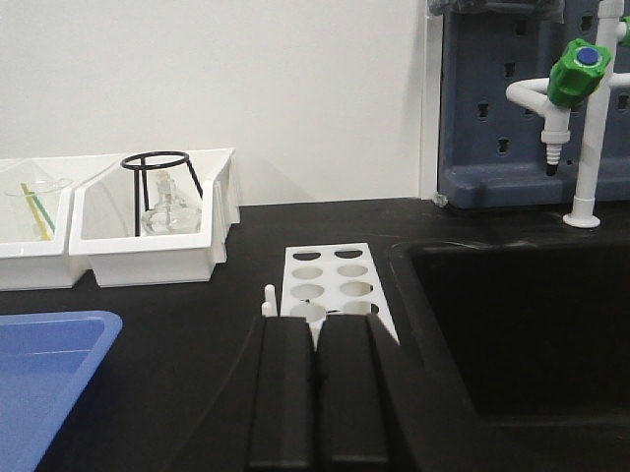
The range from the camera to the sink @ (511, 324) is 652 millimeters.
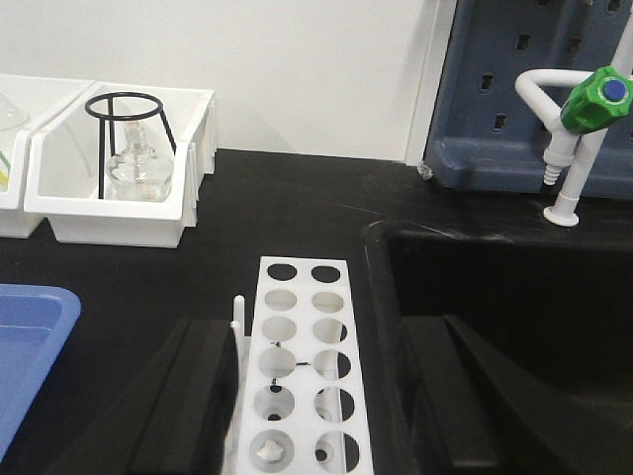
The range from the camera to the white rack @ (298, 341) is 316 millimeters.
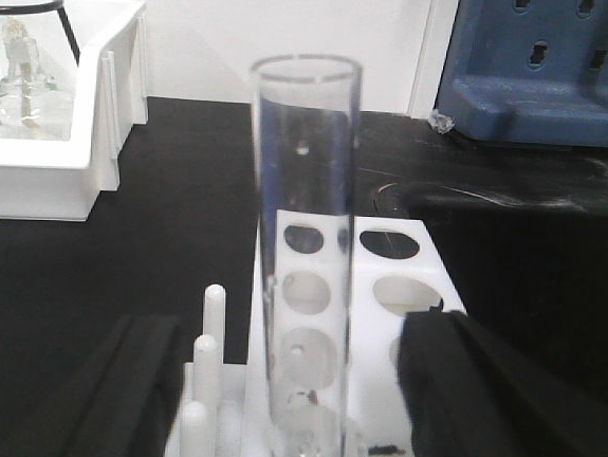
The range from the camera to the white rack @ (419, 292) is 180 millimeters.
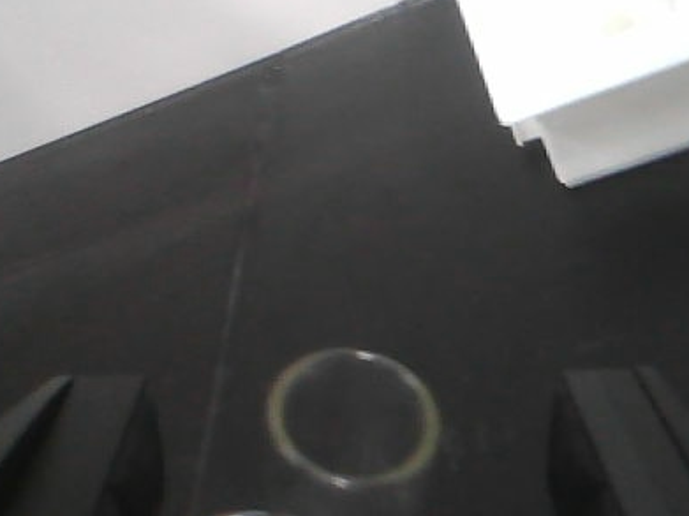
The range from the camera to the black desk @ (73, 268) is 531 millimeters.
